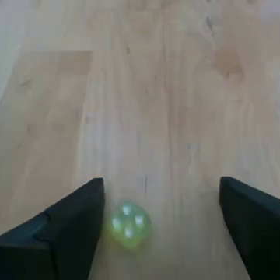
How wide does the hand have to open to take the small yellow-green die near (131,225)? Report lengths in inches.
0.6in
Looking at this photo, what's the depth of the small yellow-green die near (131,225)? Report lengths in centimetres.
9.2cm
